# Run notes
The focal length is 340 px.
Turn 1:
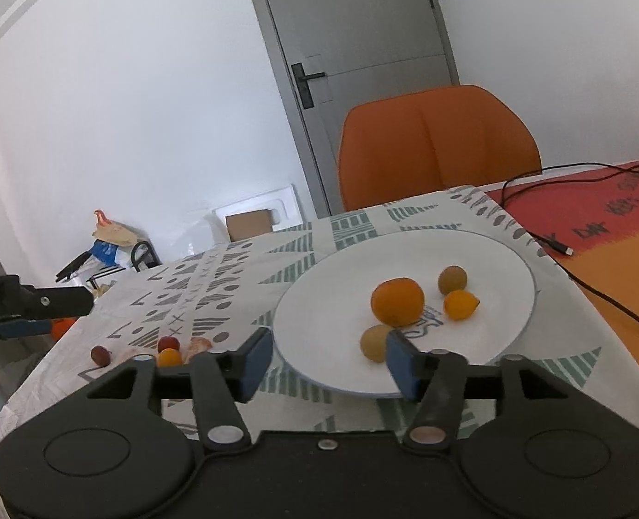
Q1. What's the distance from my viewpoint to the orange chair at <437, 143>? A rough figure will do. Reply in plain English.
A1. The depth is 74 cm.

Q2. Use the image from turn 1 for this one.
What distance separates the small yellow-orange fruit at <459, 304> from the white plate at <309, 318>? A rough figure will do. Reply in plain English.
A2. About 12 cm, straight-line.

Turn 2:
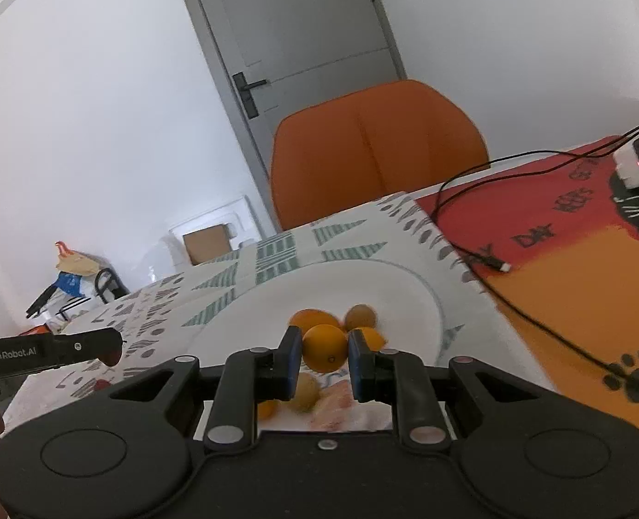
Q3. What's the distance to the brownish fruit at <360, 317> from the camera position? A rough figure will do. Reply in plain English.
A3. Its depth is about 26 cm.

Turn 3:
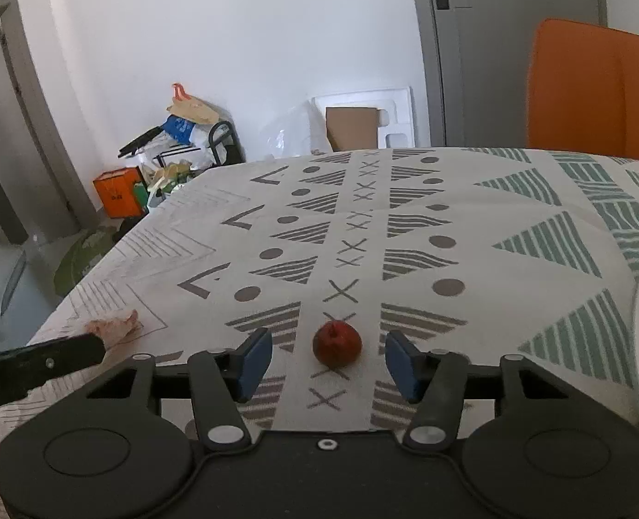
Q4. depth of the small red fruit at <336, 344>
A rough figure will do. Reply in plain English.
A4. About 17 cm from the camera.

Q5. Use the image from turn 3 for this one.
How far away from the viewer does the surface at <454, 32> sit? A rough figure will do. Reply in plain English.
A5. Depth: 112 cm.

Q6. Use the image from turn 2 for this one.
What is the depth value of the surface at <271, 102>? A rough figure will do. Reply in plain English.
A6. Looks like 151 cm.

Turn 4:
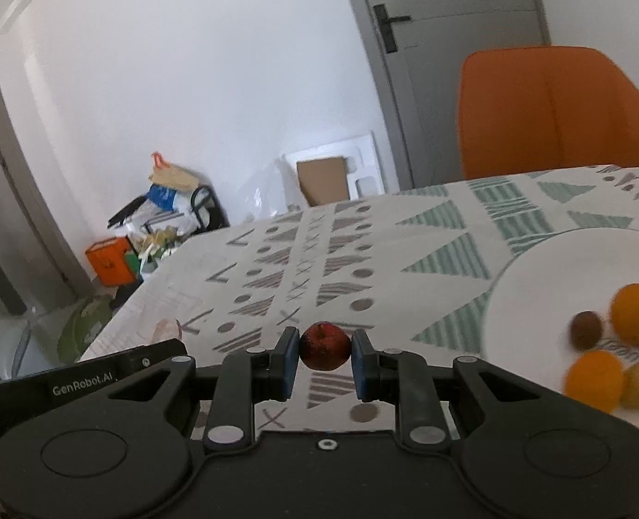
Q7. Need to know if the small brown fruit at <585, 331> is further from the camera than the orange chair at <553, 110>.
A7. No.

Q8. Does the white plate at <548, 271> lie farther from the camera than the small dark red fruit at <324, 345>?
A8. Yes.

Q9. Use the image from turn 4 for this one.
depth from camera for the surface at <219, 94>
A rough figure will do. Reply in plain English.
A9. 156 cm.

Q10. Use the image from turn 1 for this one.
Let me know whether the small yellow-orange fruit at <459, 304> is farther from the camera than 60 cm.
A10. No.

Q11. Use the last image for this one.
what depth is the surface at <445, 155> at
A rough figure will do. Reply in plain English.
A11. 152 cm.

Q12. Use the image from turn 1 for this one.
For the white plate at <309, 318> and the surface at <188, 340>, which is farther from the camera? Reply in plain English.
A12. The surface at <188, 340>, it's more distant.

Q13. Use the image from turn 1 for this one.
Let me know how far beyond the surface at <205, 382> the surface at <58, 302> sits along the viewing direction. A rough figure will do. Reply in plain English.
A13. Around 9 cm, I think.

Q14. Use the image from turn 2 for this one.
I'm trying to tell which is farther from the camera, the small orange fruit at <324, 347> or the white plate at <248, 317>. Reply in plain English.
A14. Probably the white plate.

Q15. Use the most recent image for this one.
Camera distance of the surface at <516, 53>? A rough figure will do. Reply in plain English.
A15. That's 53 cm.

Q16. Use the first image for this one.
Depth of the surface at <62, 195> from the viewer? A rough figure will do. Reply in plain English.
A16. Somewhere near 176 cm.

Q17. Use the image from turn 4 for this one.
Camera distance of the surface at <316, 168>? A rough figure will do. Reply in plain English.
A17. Maybe 164 cm.

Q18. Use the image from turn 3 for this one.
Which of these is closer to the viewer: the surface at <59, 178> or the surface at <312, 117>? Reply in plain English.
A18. The surface at <312, 117>.

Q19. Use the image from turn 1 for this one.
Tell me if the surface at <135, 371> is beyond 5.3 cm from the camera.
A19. Yes.

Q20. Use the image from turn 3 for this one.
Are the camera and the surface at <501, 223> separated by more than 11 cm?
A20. Yes.

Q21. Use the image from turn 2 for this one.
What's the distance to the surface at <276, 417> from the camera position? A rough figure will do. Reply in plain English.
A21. It's roughly 22 cm from the lens.

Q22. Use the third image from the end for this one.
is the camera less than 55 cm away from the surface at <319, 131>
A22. No.

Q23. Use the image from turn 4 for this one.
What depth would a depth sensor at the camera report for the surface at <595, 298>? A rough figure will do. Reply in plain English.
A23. Roughly 19 cm.

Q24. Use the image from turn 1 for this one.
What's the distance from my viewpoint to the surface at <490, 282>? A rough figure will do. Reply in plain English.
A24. Looks like 26 cm.

